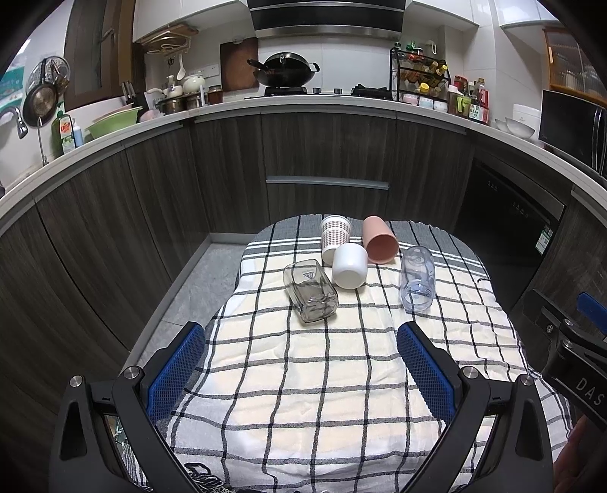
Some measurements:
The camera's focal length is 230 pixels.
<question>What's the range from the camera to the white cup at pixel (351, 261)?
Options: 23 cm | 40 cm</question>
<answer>40 cm</answer>
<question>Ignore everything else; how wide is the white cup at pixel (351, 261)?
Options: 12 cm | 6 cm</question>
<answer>6 cm</answer>
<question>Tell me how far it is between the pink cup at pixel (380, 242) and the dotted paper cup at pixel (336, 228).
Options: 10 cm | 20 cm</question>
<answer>10 cm</answer>
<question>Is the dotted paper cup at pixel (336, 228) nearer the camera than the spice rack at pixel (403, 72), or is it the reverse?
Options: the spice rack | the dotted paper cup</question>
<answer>the dotted paper cup</answer>
